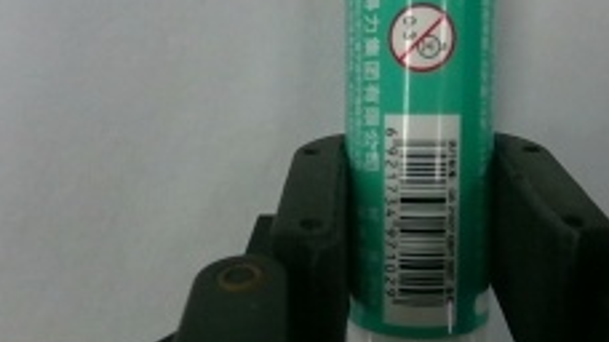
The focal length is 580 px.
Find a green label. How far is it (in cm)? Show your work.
Location: (418, 9)
Edges: (351, 153), (490, 153)
Size in the image = 490 - 351 = 139 px
True size ≈ 2.0 cm
Depth = focal length × true size / size in the image = 580 × 2.0 / 139 = 8.3 cm
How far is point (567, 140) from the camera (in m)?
0.117
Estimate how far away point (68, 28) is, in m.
0.125
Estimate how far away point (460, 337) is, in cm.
8.3
